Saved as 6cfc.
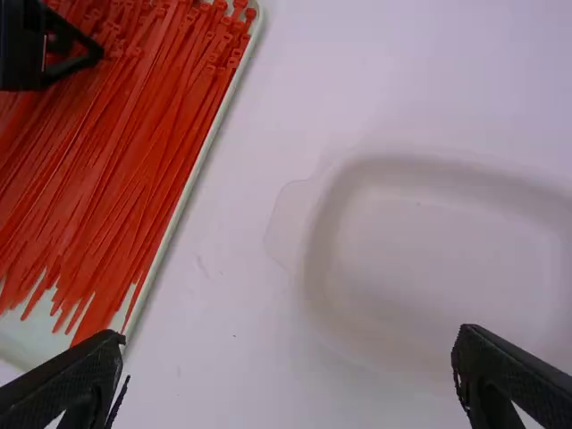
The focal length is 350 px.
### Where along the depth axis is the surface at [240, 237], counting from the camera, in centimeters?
In camera coordinates, the surface at [240, 237] has a depth of 28 cm.

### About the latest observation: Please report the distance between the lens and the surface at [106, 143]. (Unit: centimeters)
The estimated depth of the surface at [106, 143] from the camera is 31 cm.

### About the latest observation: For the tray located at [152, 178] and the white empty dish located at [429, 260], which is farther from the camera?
Comparing the white empty dish located at [429, 260] and the tray located at [152, 178], the more distant object is the tray.

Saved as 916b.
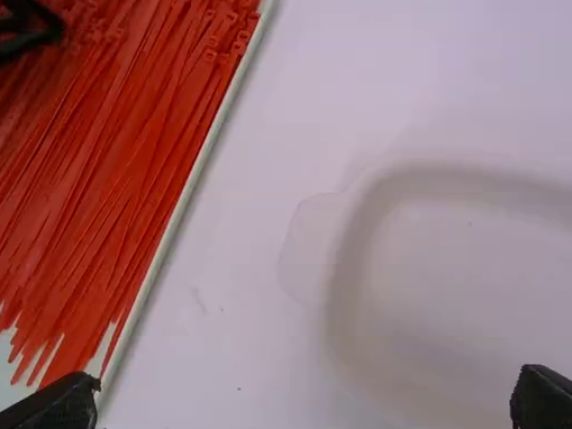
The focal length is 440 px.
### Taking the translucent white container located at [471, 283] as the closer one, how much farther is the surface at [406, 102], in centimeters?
The depth offset of the surface at [406, 102] relative to the translucent white container located at [471, 283] is 4 cm.

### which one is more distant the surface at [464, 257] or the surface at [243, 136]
Of the surface at [464, 257] and the surface at [243, 136], the more remote from the camera is the surface at [243, 136].

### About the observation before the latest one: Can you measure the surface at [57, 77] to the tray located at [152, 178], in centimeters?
As the crow flies, the surface at [57, 77] to the tray located at [152, 178] is 12 cm.

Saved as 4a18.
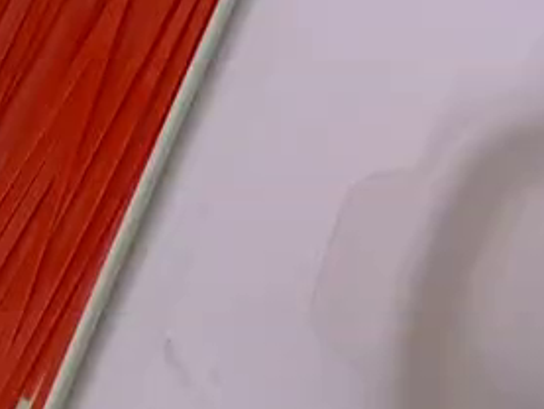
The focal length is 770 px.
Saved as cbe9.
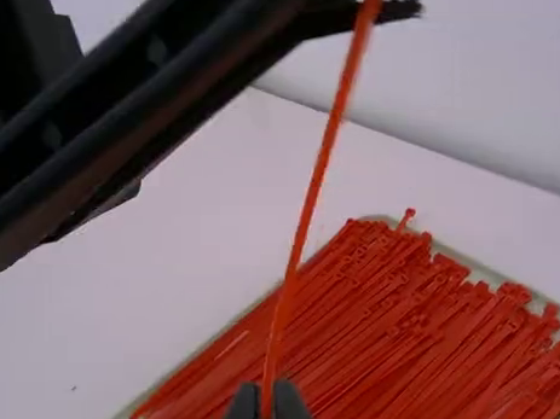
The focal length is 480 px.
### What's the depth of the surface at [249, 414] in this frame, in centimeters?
The photo places the surface at [249, 414] at a depth of 7 cm.

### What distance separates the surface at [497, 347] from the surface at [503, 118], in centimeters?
The Euclidean distance from the surface at [497, 347] to the surface at [503, 118] measures 26 cm.

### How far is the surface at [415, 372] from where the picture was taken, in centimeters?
From the viewpoint of this photo, the surface at [415, 372] is 38 cm away.

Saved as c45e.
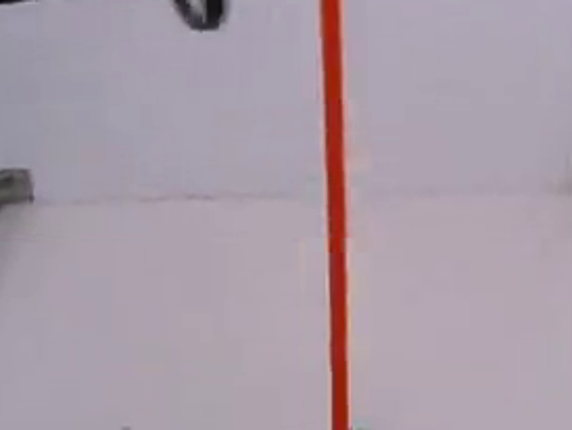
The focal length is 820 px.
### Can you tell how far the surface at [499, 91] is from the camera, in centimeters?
The photo places the surface at [499, 91] at a depth of 87 cm.

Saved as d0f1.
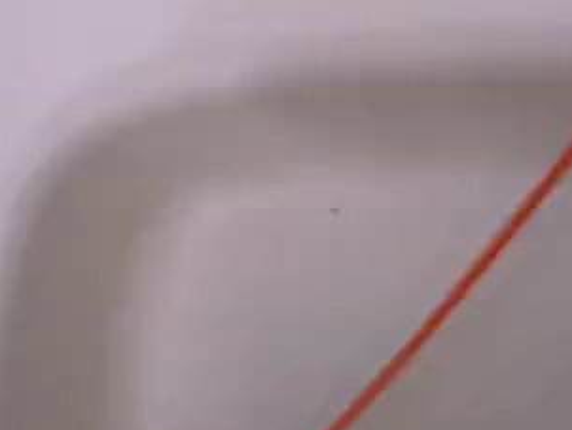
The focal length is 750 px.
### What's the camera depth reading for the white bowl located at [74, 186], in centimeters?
The white bowl located at [74, 186] lies at roughly 17 cm from the camera.

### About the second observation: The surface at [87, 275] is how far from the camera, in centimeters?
The distance from the camera to the surface at [87, 275] is 29 cm.

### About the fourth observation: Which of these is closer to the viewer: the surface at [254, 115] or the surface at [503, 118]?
Depth-wise, of the surface at [254, 115] and the surface at [503, 118], the nearer is the surface at [503, 118].

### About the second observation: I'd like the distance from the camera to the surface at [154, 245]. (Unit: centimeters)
The surface at [154, 245] appears at a camera distance of 29 cm.

